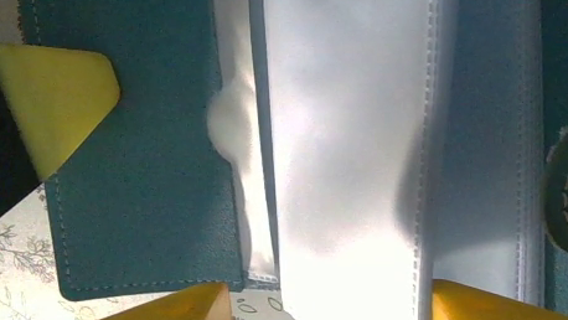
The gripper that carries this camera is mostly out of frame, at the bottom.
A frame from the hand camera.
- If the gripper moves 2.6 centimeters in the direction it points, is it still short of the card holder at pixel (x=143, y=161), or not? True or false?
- True
